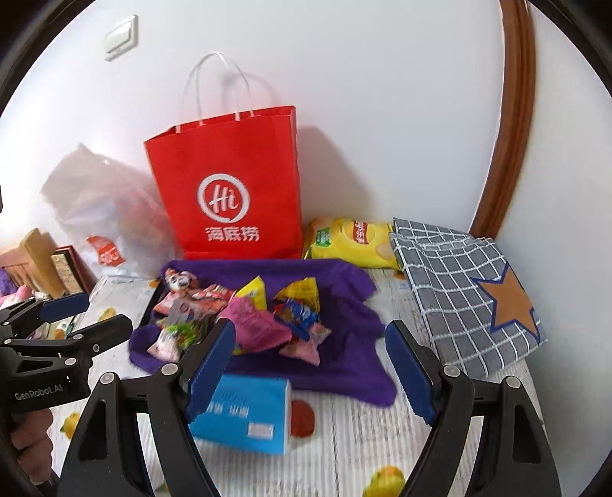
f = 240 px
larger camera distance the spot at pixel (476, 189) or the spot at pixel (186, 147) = The spot at pixel (476, 189).
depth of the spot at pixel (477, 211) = 0.48 meters.
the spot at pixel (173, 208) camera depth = 0.34 meters.
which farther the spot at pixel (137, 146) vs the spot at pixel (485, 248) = The spot at pixel (485, 248).
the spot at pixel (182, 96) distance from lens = 0.30 meters.
